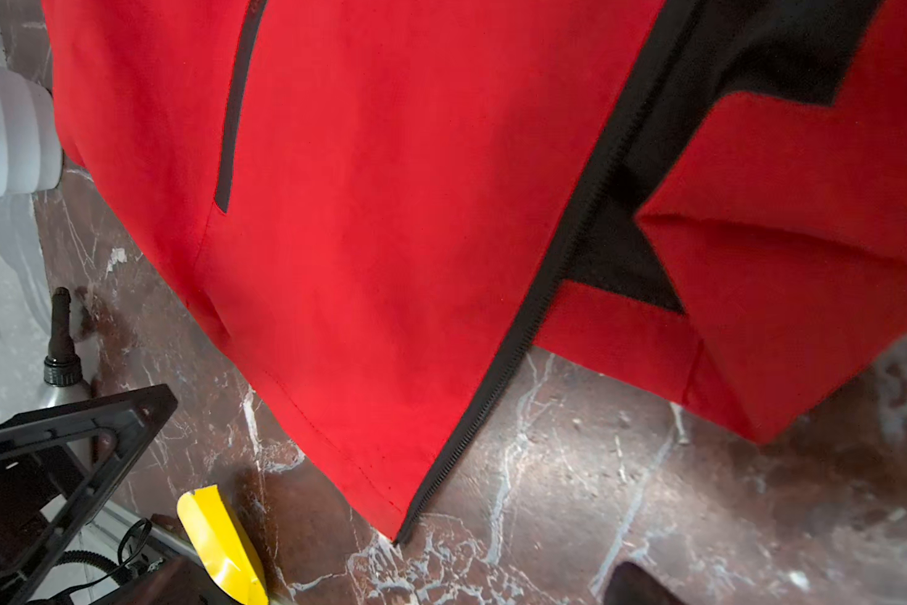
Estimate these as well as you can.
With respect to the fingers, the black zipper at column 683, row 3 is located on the right.
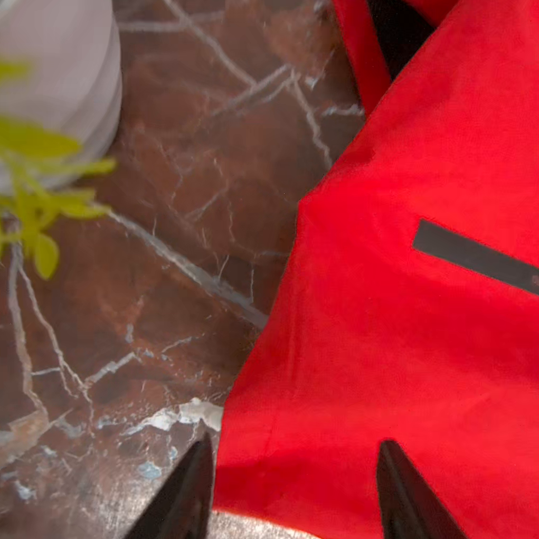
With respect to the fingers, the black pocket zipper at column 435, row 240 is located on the right.
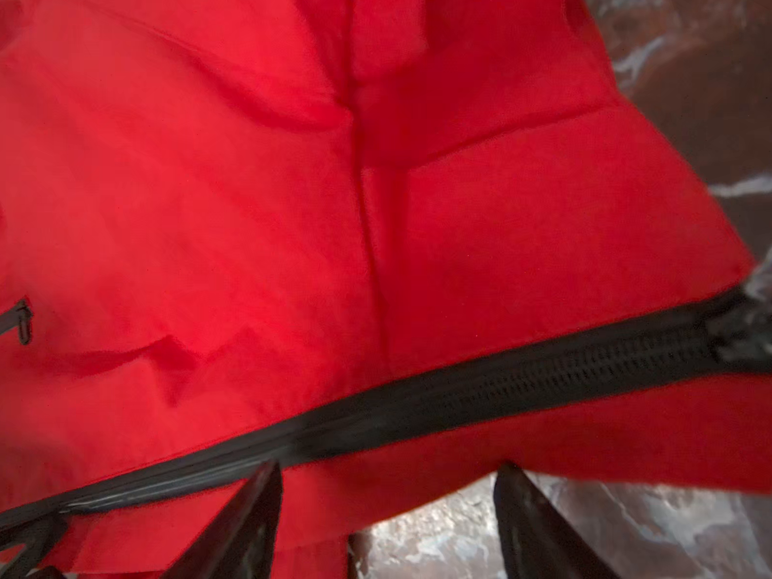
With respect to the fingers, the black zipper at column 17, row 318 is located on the left.
